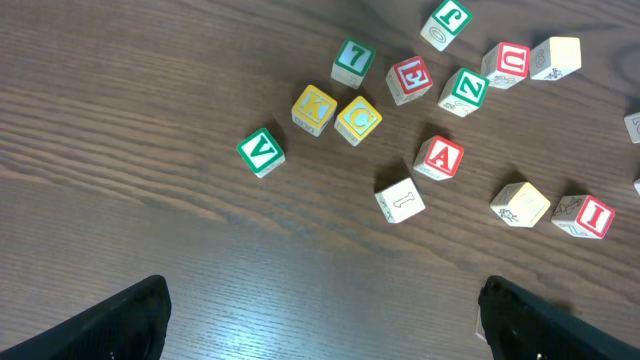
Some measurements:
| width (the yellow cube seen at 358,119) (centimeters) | 3.7 |
